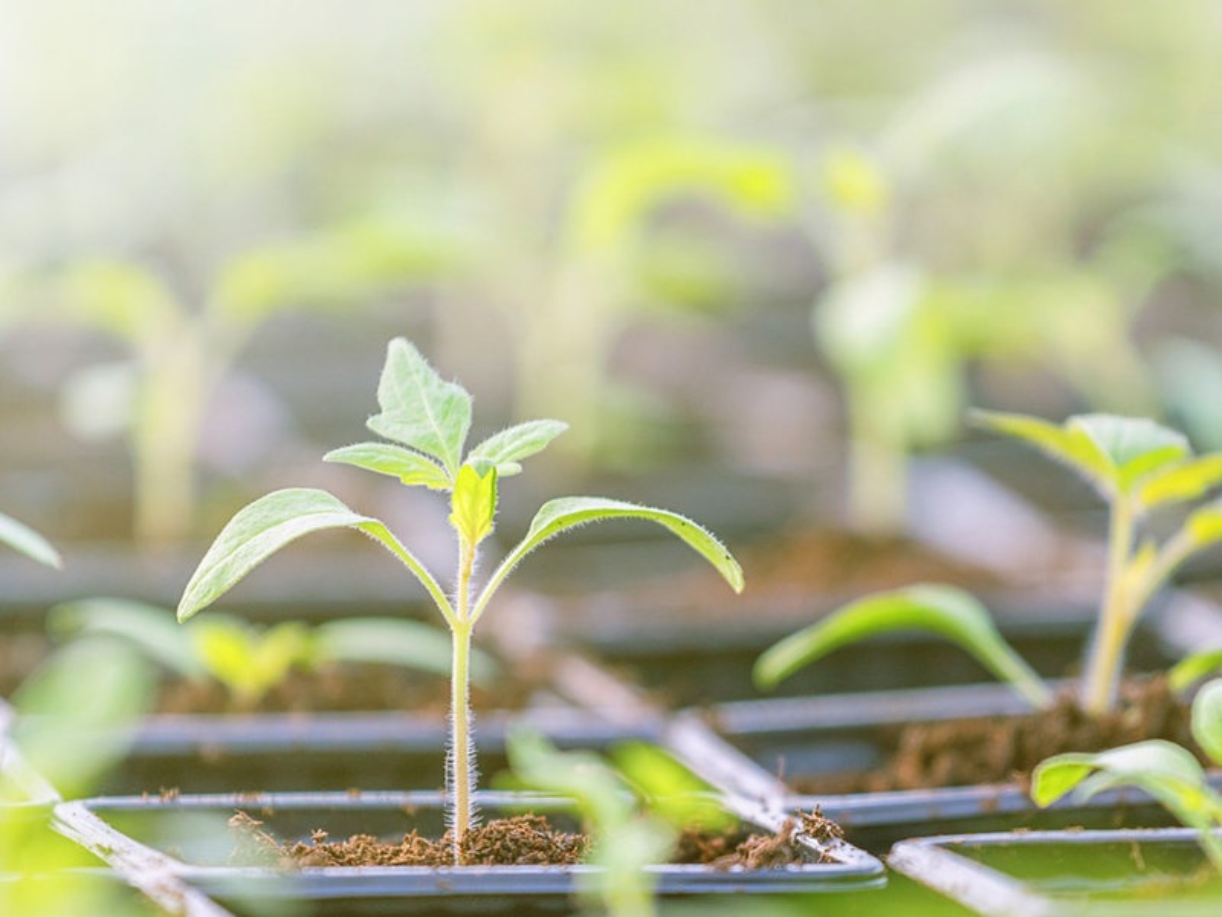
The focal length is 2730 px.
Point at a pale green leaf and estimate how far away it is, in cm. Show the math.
Location: (906, 618)
Opposite edges: (767, 650), (1011, 647)
Apparent size = sqrt((1011 - 767)**2 + (650 - 647)**2) = 244 px
True size ~ 2.5 cm
Distance = focal length * true size / apparent size = 2730 * 2.5 / 244 = 28.0 cm
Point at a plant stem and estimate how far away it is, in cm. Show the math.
Location: (460, 712)
Opposite edges: (460, 862), (463, 538)
Apparent size = sqrt((463 - 460)**2 + (862 - 538)**2) = 324 px
True size ~ 2.8 cm
Distance = focal length * true size / apparent size = 2730 * 2.8 / 324 = 23.6 cm
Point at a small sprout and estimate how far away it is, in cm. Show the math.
Location: (469, 520)
Opposite edges: (229, 520), (733, 558)
Apparent size = sqrt((733 - 229)**2 + (558 - 520)**2) = 505 px
True size ~ 4.4 cm
Distance = focal length * true size / apparent size = 2730 * 4.4 / 505 = 23.8 cm
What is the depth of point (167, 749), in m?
0.289
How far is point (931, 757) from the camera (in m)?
0.280
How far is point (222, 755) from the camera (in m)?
0.290
